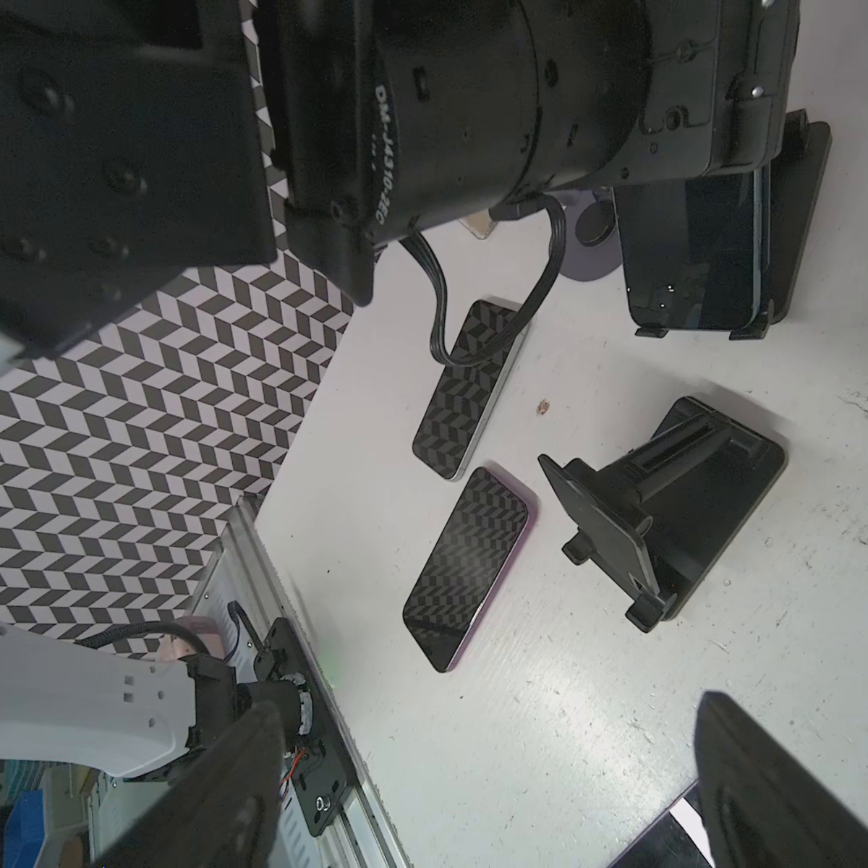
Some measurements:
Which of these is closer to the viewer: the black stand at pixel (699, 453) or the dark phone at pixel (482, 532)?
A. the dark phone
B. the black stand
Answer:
B
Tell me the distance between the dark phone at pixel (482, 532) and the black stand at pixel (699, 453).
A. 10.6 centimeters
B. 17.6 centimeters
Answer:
B
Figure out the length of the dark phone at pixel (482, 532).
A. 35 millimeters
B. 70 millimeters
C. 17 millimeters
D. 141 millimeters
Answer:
D
